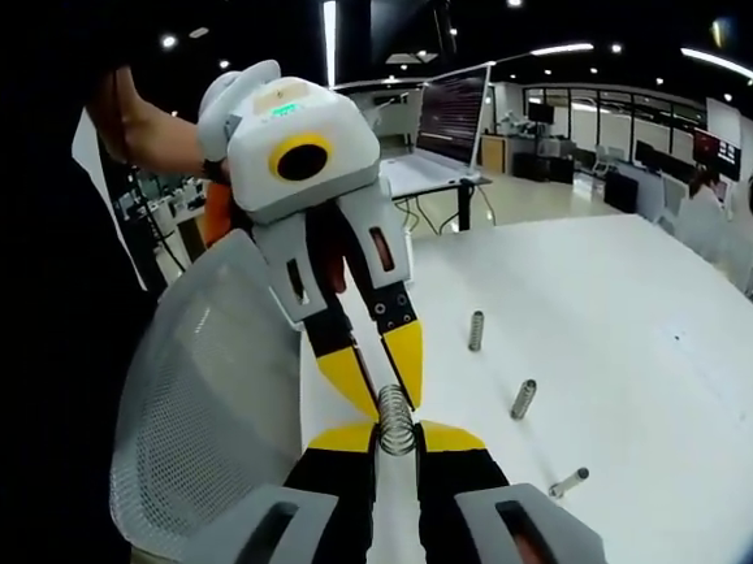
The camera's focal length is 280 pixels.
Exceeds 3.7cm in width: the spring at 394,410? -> No.
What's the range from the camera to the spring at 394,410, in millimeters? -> 129
